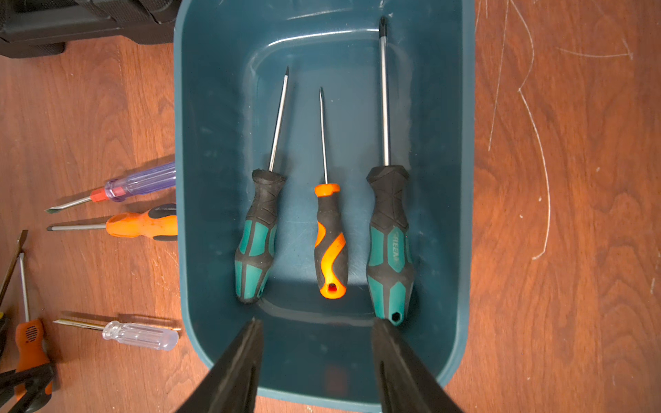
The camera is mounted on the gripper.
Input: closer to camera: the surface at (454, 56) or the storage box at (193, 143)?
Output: the surface at (454, 56)
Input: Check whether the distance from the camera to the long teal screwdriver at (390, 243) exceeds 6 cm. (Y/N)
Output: Y
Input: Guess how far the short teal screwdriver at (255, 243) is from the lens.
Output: 17.4 cm
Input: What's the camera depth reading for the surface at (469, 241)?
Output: 11.5 cm
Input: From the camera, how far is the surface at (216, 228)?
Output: 17.2 cm
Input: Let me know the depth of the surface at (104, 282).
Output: 23.4 cm
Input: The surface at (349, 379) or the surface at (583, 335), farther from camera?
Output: the surface at (583, 335)
